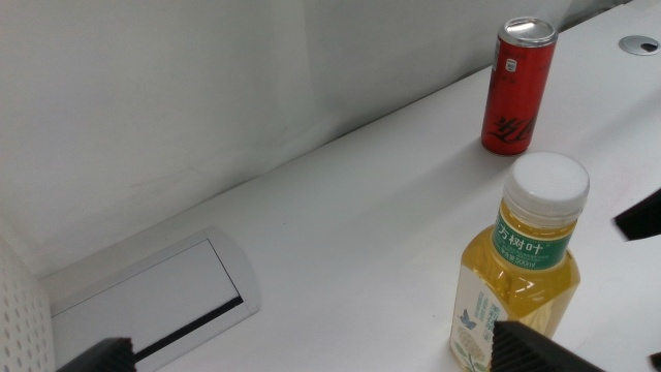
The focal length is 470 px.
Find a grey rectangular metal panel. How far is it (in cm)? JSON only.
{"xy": [165, 296], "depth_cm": 45.7}
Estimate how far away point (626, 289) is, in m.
0.394
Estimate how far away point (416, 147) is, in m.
0.528
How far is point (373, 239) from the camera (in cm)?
46.1
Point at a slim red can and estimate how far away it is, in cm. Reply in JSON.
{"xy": [520, 88], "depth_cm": 47.1}
